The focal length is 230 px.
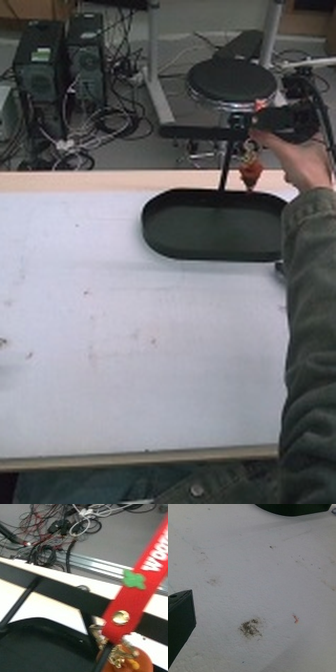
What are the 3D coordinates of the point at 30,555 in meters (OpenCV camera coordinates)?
(-0.305, -0.184, 1.275)

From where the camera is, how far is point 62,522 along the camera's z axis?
141.7 cm

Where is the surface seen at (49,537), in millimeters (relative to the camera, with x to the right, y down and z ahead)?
(-210, -311, 1369)

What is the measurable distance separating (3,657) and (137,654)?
213mm

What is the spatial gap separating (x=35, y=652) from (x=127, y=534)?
1.120m

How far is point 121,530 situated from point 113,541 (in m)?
0.092

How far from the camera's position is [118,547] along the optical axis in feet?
4.197

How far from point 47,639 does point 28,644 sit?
0.029m

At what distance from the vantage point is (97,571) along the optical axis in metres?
1.162

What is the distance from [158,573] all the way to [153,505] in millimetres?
1446

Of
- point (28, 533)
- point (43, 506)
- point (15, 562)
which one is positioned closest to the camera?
point (15, 562)

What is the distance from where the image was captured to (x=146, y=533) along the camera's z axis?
131.6cm

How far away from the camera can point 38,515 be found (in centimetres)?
153.0

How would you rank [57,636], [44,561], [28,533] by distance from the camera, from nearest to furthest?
[57,636], [44,561], [28,533]

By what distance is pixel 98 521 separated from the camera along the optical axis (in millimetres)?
1421

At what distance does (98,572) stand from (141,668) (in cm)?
98.7

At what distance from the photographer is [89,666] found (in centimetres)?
30.6

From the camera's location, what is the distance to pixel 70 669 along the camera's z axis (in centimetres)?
30.6

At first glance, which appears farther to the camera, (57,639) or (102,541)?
(102,541)

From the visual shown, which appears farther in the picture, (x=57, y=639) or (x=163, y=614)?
(x=163, y=614)

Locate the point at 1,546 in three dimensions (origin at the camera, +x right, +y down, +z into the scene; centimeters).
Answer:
(-51.9, -26.1, 136.9)

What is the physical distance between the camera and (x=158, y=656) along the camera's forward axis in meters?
0.314

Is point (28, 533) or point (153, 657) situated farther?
point (28, 533)
